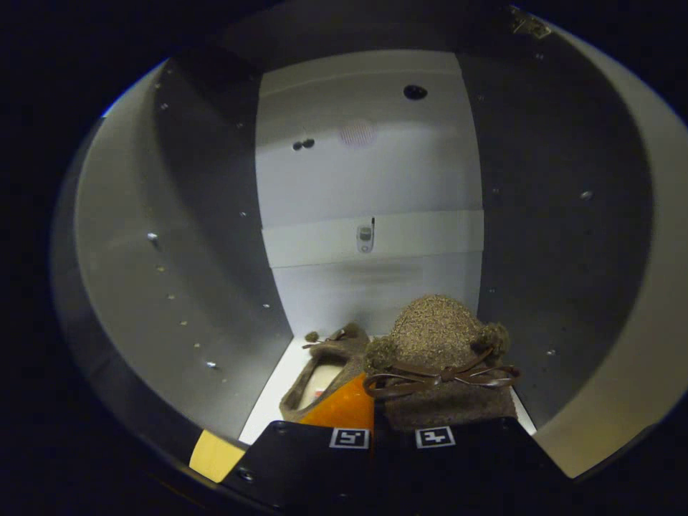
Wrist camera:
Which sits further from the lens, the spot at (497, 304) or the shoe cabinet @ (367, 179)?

The shoe cabinet @ (367, 179).

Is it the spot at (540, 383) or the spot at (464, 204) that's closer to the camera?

The spot at (540, 383).

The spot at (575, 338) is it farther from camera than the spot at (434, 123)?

No.

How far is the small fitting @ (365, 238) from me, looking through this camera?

Roughly 343 mm.

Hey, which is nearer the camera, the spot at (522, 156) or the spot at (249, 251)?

The spot at (522, 156).

